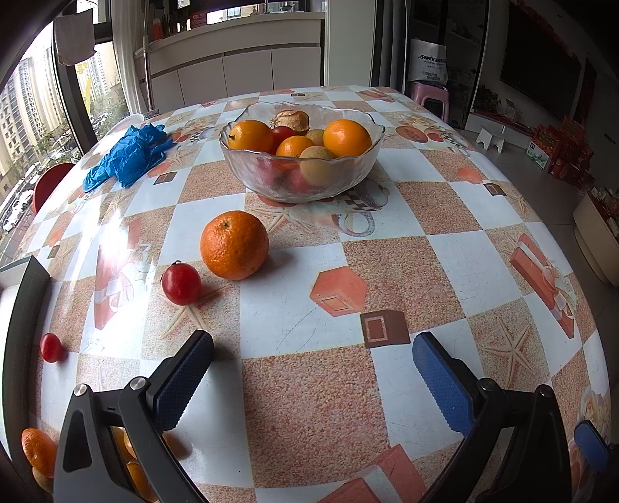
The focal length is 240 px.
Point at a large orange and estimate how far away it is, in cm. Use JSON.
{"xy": [235, 240], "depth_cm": 11.4}
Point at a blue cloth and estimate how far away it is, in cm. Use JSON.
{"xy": [140, 149], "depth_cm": 21.1}
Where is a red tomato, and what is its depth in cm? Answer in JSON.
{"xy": [181, 283], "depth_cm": 11.3}
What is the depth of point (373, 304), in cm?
12.5
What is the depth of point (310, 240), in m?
0.151
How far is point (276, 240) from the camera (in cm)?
15.1
